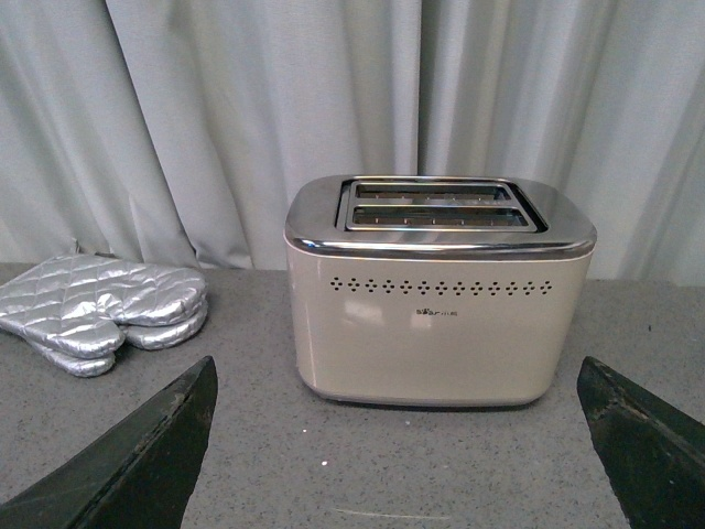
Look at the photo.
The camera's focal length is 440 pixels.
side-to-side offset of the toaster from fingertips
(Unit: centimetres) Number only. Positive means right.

+5.5

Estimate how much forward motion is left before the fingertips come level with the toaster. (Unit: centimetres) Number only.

21.0

